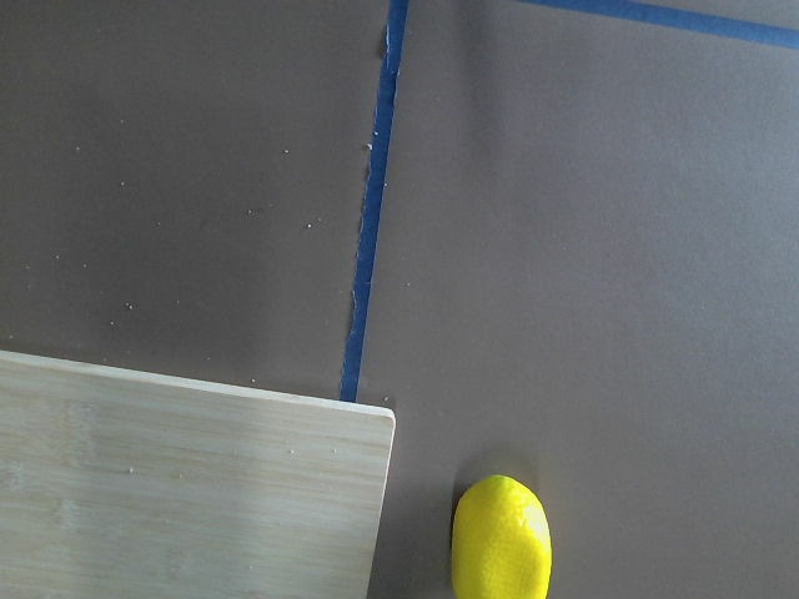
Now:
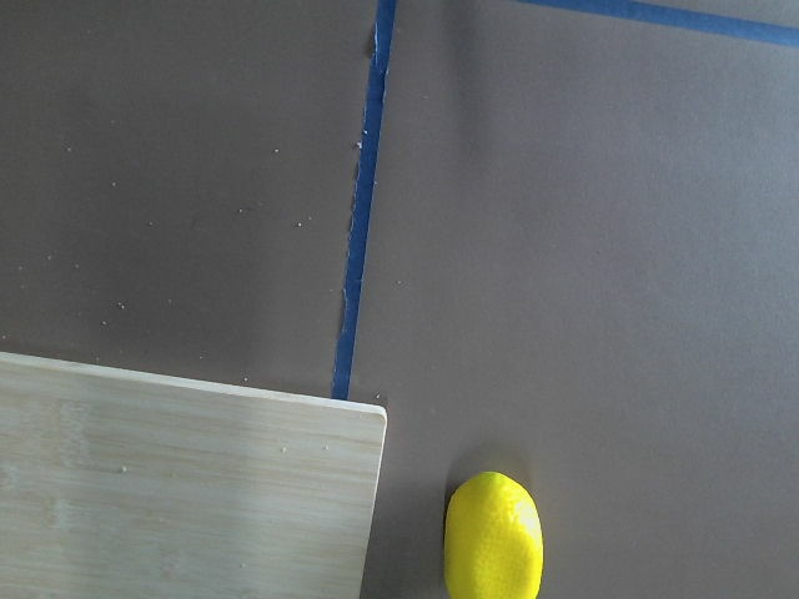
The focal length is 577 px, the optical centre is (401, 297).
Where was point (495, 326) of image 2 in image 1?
[504, 329]
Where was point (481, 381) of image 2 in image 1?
[489, 384]
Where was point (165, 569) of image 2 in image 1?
[172, 571]
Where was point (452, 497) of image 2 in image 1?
[460, 500]
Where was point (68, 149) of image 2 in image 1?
[77, 148]
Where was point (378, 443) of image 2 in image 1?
[387, 446]
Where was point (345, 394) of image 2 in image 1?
[353, 397]
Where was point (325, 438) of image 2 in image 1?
[333, 440]
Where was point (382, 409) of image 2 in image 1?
[391, 412]
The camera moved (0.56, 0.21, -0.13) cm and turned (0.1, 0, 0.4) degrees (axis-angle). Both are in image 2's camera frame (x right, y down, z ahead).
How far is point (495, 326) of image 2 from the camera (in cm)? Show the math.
Match in image 1: (504, 329)
Lens distortion: small
With the camera's turn undone = (504, 329) rotated by (-0.1, 0, -0.4) degrees = (504, 329)
Disparity in x = 504 - 495 = 9 px, too small to triangulate
Depth: about 34.2 cm
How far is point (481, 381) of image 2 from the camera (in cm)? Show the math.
Match in image 1: (489, 384)
Lens distortion: small
With the camera's turn undone = (489, 384) rotated by (-0.1, 0, -0.4) degrees = (490, 384)
Disparity in x = 490 - 481 = 9 px, too small to triangulate
Depth: about 34.4 cm
